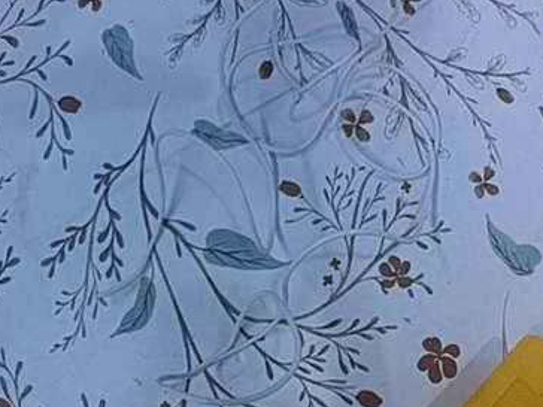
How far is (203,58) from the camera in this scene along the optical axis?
202 millimetres

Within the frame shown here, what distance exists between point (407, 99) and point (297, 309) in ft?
0.300

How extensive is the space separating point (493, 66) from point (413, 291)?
0.322 ft

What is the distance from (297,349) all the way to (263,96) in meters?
0.097

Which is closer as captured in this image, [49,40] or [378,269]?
[378,269]

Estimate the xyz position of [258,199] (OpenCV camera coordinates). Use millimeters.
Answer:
(-5, -2, 190)

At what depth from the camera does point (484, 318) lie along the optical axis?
0.577 feet

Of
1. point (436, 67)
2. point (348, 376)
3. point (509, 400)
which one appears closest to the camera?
point (509, 400)

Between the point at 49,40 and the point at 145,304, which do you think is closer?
the point at 145,304

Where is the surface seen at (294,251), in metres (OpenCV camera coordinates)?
(0.008, 0.017, 0.185)

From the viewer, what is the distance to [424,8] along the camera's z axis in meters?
0.201

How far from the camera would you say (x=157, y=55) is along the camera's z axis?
0.669ft

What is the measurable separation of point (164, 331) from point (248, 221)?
5.2cm

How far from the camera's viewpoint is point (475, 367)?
17.3 cm

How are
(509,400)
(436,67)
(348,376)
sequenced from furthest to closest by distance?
(436,67) → (348,376) → (509,400)

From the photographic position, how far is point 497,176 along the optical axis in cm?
18.6

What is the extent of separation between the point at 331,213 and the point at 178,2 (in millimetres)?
113

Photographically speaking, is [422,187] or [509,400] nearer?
[509,400]

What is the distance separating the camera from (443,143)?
0.189 meters

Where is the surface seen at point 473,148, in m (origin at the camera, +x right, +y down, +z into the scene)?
(0.079, -0.021, 0.188)

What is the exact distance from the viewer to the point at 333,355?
17.7cm

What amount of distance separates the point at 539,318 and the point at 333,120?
111mm

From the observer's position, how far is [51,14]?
213mm
